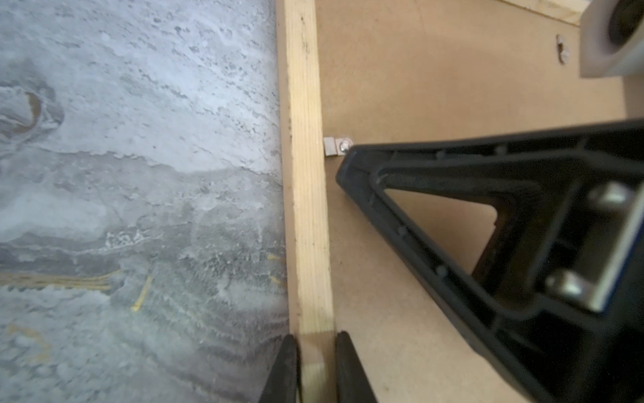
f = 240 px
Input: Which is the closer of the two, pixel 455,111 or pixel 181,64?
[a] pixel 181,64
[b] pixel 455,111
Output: a
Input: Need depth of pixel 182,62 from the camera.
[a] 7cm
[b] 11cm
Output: b
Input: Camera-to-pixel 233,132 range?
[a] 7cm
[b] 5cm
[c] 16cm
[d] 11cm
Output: d
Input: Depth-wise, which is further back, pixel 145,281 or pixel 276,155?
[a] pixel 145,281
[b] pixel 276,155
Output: b
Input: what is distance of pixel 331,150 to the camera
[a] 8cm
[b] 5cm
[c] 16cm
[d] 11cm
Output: d
